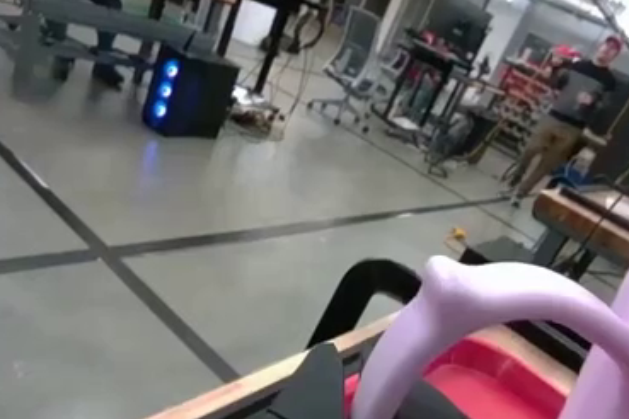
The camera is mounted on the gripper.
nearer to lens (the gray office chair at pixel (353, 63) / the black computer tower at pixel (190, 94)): The black computer tower.
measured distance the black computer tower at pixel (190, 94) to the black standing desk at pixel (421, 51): 2600 millimeters.
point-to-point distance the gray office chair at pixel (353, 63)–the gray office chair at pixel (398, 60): 430 millimeters.
